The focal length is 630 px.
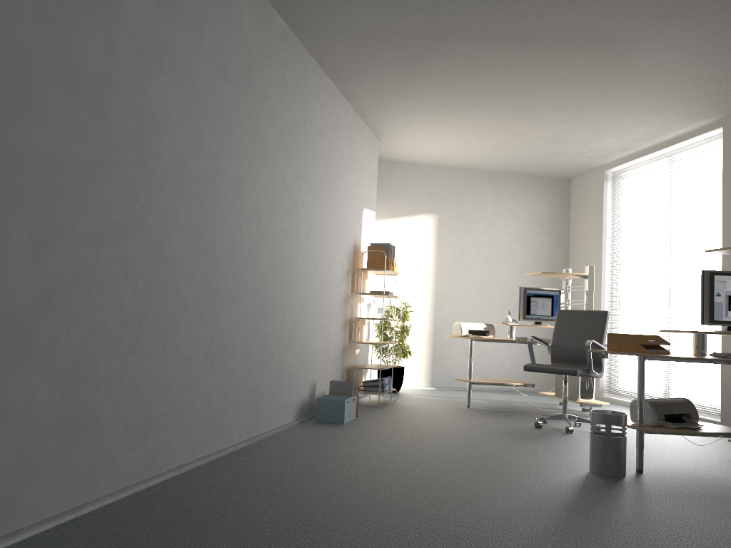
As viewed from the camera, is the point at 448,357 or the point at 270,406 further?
the point at 448,357

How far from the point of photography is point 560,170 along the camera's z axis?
28.0 ft

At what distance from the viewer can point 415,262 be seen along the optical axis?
330 inches

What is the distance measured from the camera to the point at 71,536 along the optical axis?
235 cm

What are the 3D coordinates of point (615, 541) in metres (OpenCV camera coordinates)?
(1.02, 1.09, 2.59)

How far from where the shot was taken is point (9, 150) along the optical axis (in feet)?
7.28

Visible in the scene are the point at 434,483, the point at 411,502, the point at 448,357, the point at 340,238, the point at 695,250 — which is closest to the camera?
the point at 411,502

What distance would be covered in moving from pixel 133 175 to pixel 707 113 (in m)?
5.48

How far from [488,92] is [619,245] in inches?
131

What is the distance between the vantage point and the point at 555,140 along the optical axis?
7.16m

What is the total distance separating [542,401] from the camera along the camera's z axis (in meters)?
7.51

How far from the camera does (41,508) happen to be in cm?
241

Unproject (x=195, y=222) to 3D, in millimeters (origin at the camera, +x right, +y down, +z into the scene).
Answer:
(-931, -279, 3462)

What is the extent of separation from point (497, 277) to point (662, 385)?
252cm

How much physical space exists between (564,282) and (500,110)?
2226 millimetres

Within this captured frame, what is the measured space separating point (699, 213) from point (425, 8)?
13.0ft

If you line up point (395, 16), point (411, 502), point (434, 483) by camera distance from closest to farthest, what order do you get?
1. point (411, 502)
2. point (434, 483)
3. point (395, 16)

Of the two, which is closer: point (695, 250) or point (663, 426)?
point (663, 426)

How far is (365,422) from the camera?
17.5 feet

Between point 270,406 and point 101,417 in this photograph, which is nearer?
point 101,417

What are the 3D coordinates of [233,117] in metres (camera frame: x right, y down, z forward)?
(-0.81, -0.96, 3.86)

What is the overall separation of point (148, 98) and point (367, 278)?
413cm

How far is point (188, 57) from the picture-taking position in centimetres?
335
